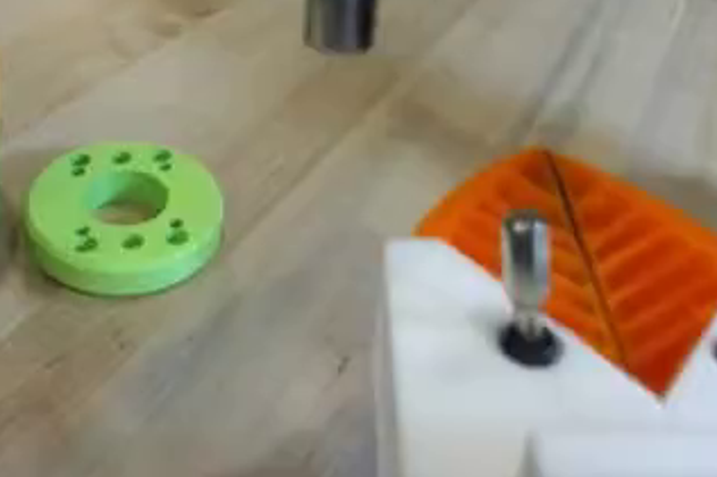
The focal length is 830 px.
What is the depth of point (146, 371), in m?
0.329
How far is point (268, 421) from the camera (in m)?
0.319
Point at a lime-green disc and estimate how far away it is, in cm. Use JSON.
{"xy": [125, 205], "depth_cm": 39.9}
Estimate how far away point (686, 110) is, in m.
0.565
